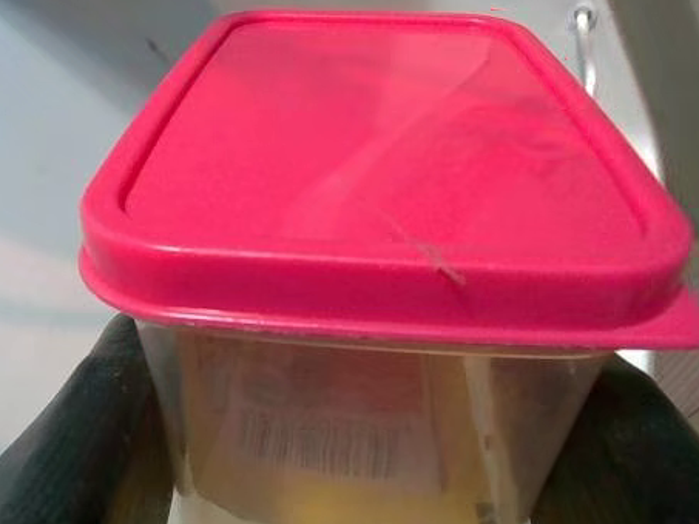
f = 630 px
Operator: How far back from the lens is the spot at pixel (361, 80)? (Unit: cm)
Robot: around 10.0 cm
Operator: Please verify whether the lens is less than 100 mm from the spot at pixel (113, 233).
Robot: yes
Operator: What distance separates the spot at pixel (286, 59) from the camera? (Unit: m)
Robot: around 0.106 m
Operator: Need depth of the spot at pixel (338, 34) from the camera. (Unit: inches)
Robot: around 4.6 in
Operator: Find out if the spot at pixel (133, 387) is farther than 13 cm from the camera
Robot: no
